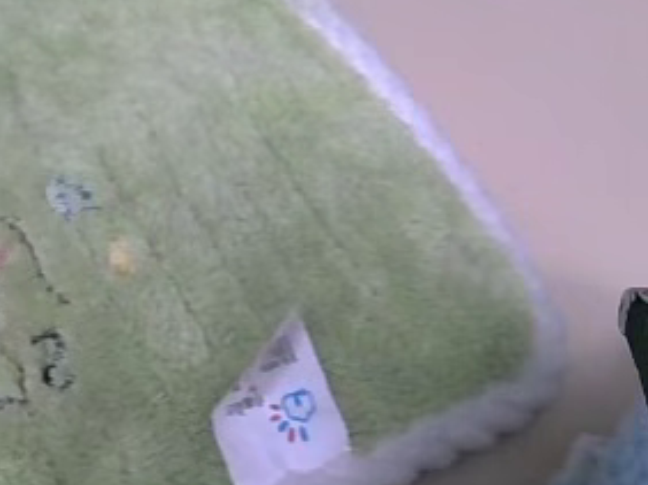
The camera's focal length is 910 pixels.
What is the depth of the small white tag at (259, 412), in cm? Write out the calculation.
True size ≈ 2.3 cm
Edges: (214, 431), (326, 384)
Size in pixels = sqrt((326 - 214)^2 + (431 - 384)^2) = 121 px
Distance = focal length * true size / size in pixels = 910 * 2.3 / 121 = 17.3 cm
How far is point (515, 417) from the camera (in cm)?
17.3
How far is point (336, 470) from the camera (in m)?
0.16
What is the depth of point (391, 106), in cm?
22.1
